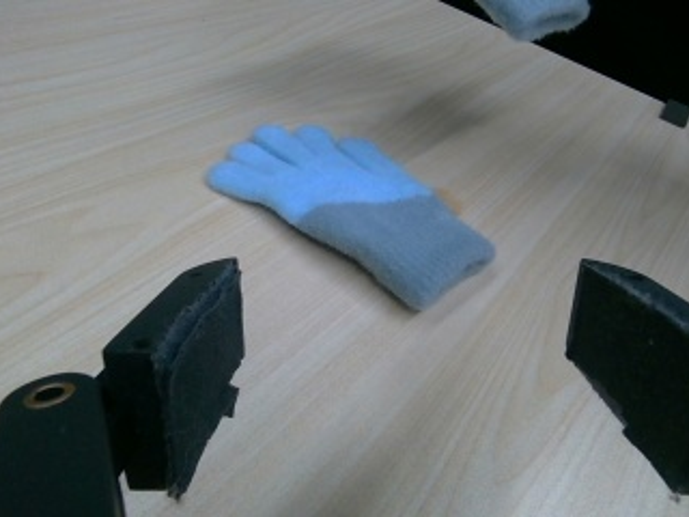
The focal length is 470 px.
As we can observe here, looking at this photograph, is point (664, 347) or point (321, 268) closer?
point (664, 347)

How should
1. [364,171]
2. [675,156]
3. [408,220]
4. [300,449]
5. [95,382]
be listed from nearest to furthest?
1. [95,382]
2. [300,449]
3. [408,220]
4. [364,171]
5. [675,156]

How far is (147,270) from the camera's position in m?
0.184

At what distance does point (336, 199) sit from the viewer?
0.214 metres

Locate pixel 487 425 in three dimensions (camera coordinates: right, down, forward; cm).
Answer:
(5.0, 5.8, 16.0)

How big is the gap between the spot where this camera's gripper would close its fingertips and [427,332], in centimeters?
7.6

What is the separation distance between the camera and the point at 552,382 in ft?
0.578

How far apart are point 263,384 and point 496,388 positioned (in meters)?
0.085

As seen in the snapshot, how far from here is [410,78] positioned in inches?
13.43

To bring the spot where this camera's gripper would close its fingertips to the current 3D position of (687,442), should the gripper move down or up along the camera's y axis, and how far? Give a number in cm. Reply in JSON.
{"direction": "down", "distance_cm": 2.0}

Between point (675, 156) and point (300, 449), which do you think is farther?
point (675, 156)

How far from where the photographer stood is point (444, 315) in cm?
19.1

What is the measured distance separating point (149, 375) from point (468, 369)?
5.33 inches

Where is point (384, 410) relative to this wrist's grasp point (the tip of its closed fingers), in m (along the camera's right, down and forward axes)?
(-0.001, 0.044, 0.046)

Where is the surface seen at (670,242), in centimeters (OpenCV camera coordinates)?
(18.4, -0.9, 25.3)

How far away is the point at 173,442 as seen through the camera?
68 mm

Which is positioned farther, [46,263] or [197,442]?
[46,263]

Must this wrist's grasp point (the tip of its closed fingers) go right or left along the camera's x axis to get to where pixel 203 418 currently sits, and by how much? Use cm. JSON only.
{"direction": "left", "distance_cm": 3.8}

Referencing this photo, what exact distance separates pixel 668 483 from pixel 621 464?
0.105 metres

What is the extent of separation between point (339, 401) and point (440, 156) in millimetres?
170

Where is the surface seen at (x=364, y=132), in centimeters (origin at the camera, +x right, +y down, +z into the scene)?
(1.3, -7.5, 28.0)

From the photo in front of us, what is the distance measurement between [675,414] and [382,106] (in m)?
0.267

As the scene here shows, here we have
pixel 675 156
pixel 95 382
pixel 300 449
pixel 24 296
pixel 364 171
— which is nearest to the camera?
pixel 95 382

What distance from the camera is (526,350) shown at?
185 mm

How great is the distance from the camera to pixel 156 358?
64 mm

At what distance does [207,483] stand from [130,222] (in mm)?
115

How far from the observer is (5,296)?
168 millimetres
